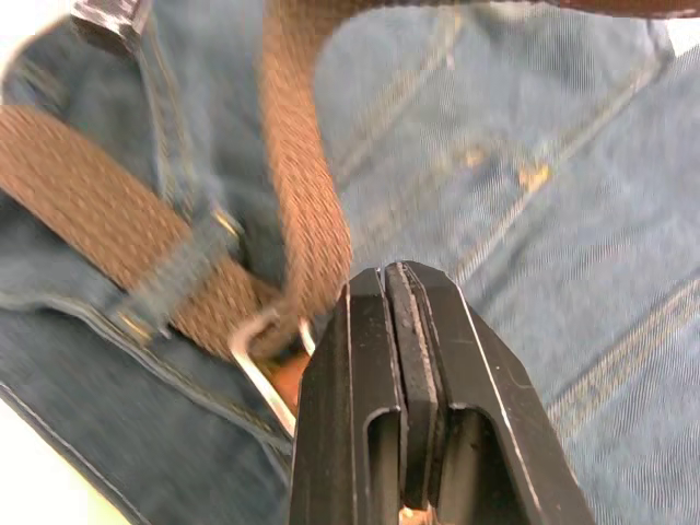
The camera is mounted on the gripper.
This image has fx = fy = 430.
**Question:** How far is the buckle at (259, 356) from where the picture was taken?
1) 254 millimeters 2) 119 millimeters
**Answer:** 2) 119 millimeters

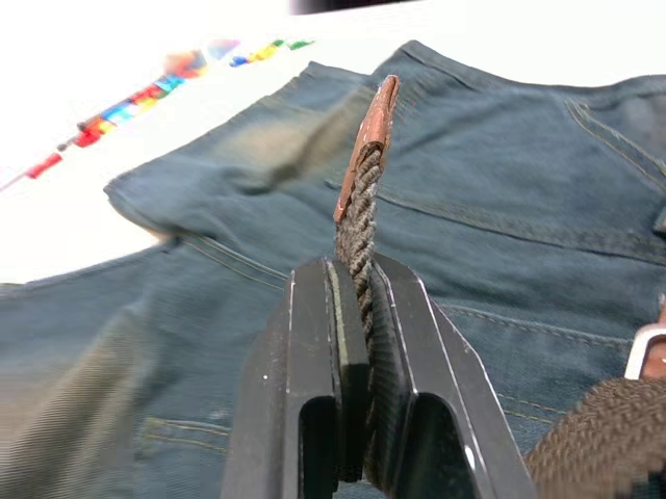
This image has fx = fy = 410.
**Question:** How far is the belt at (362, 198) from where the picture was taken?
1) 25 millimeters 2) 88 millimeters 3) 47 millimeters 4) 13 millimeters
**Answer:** 2) 88 millimeters

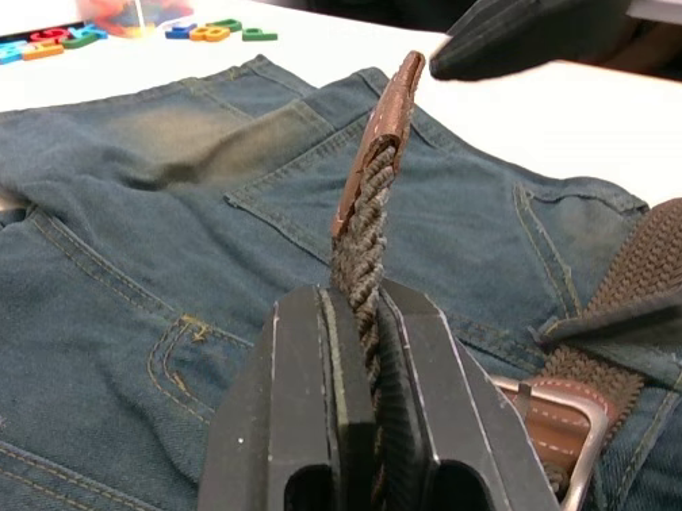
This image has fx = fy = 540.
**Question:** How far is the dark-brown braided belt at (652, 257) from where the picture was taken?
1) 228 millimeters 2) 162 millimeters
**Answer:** 1) 228 millimeters

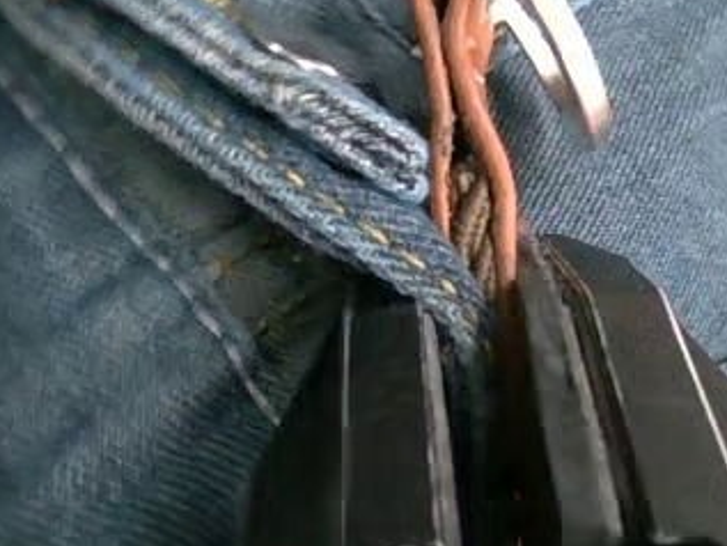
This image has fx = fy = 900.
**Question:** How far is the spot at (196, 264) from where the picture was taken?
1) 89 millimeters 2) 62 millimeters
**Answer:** 1) 89 millimeters

